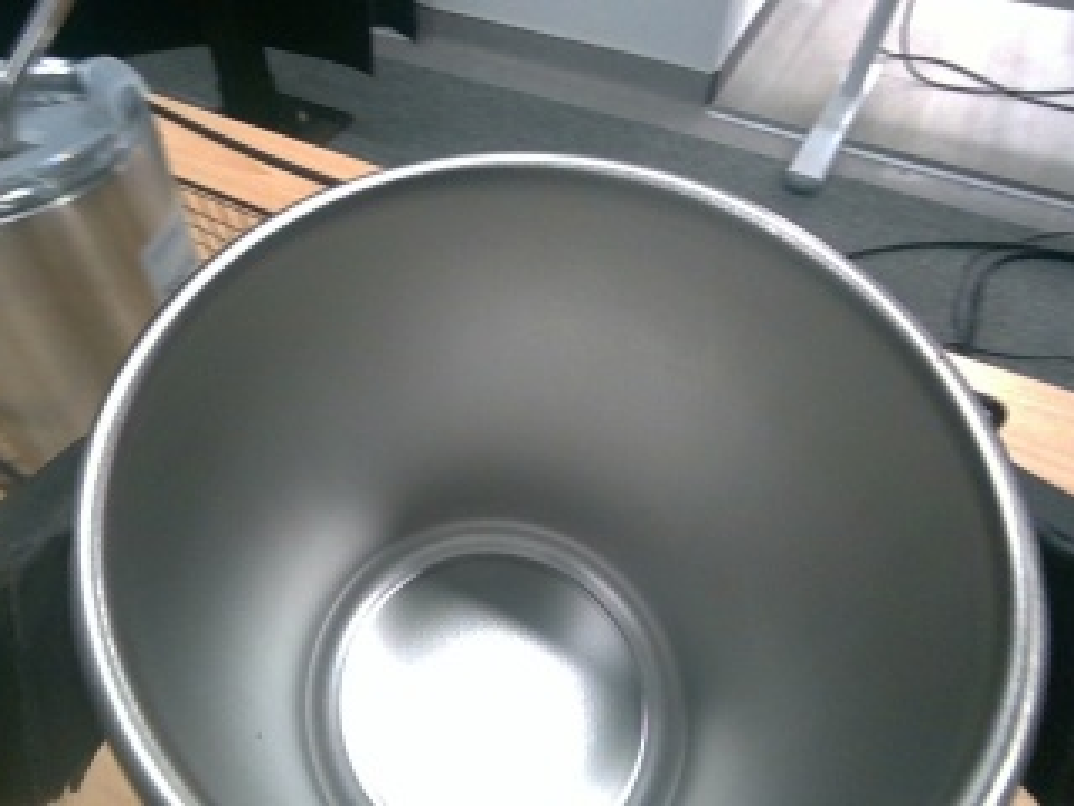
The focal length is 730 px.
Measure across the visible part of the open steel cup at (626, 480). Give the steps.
Real size ~ 8.2 cm
Edges: (82, 480), (1015, 480)
Apparent size = 1015 - 82 = 933 px
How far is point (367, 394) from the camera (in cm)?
9.5
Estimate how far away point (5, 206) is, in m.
0.188
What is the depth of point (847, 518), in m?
0.079
